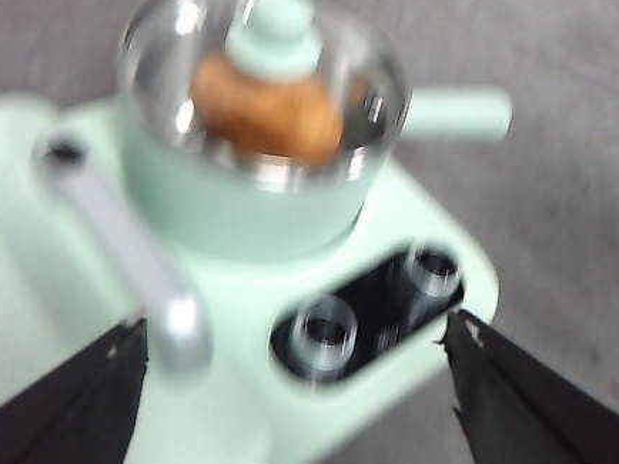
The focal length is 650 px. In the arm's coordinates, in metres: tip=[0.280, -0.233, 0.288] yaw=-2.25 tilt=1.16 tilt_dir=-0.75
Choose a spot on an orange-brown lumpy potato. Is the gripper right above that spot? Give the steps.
Orange-brown lumpy potato: pixel (265, 110)
Going straight down, the gripper lands: below the image
Gap right in the image ≈ 0.000 m
Gap up in the image ≈ 0.208 m
Image right, in the arm's axes = (cos(yaw), sin(yaw)) = (cos(-2.25), sin(-2.25)) = (-0.628, -0.778)
Image up, in the arm's axes = (-sin(yaw), cos(yaw)) = (0.778, -0.628)
Move = gap right × image right + gap up × image up = 0.000 × (-0.628, -0.778) + 0.208 × (0.778, -0.628) = (0.162, -0.131) m
Target = tip + move = (0.280, -0.233) + (0.162, -0.131) = (0.442, -0.364) m
Length of the move = √(0.162² + (-0.131)²) = 0.208 m
Lined up (within 0.02 m)? 0.208 ≥ 0.02, so no
